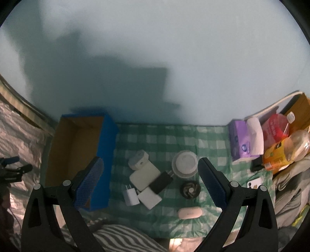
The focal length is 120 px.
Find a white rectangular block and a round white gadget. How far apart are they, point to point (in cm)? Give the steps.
White rectangular block: at (144, 177), depth ~ 33.9 cm
Round white gadget: at (138, 160), depth ~ 34.7 cm
Offset across the image ~ 5.6 cm
Depth offset = 34.7 - 33.9 = 0.8 cm
Distance = sqrt(offset across the image**2 + depth offset**2) = sqrt(5.6**2 + 0.8**2) = 5.7 cm
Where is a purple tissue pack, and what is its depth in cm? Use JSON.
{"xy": [239, 142], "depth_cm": 30.2}
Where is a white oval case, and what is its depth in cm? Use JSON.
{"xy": [189, 212], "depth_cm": 27.1}
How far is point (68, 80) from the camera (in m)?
0.28
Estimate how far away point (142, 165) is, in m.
0.35
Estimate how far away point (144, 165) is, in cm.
35.3
